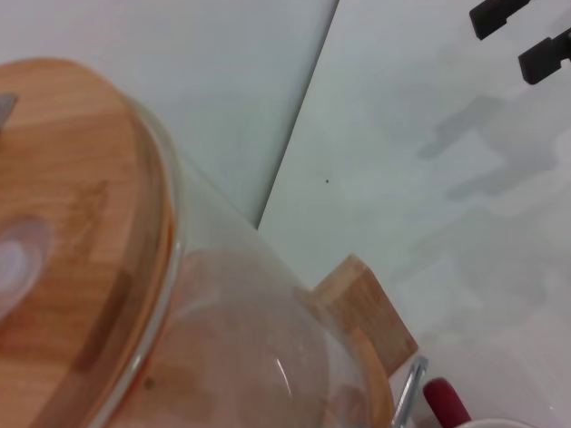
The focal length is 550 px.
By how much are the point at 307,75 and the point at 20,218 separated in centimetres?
45.6

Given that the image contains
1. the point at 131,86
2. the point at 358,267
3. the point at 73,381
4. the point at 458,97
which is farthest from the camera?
the point at 458,97

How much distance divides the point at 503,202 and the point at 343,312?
0.179 m

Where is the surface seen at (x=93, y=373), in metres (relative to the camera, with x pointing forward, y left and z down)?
(0.119, 0.041, 0.034)

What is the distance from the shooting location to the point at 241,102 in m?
0.486

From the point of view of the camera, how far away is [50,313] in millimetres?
127

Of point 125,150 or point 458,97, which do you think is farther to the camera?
point 458,97

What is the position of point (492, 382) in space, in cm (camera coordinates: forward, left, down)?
(34.7, -12.8, 10.5)

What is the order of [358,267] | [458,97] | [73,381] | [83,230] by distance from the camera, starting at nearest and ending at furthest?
[73,381] < [83,230] < [358,267] < [458,97]

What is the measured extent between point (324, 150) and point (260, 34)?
121 mm

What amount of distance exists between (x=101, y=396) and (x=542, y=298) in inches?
12.48

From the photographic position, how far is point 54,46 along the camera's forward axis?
0.331 m

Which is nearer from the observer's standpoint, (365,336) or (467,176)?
(365,336)

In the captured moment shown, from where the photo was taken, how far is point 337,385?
9.75 inches

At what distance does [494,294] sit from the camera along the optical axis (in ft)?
1.227

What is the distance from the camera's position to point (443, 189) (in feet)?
1.409

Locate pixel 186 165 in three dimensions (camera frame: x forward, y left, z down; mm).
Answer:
(430, 77, -38)

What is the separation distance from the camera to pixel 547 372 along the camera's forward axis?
0.338 m

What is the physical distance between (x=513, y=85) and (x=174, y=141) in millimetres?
274

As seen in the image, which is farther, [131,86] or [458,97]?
[458,97]

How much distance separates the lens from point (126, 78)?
37.8 centimetres

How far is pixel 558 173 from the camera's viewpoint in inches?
15.73

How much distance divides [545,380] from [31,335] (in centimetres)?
30.8
